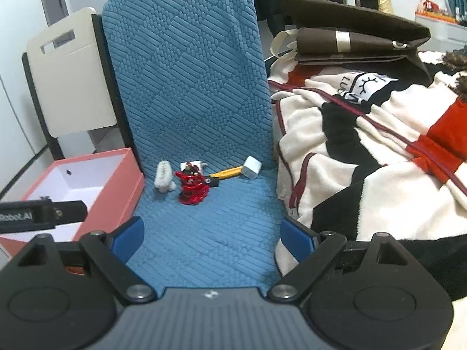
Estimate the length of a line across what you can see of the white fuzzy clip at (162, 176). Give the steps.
True span ≈ 8.3 cm
Edge pixels: (159, 161), (166, 192)
Span in the image = sqrt((166 - 159)^2 + (192 - 161)^2) = 32 px
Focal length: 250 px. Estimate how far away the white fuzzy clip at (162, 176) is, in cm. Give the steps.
Distance = focal length * true span / span in the image = 250 * 8.3 / 32 = 64.8 cm
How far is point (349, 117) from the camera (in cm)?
37.3
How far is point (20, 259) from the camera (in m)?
0.061
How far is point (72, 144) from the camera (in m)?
1.020
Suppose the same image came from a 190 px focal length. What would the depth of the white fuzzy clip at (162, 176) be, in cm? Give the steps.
Distance = focal length * true span / span in the image = 190 * 8.3 / 32 = 49.3 cm
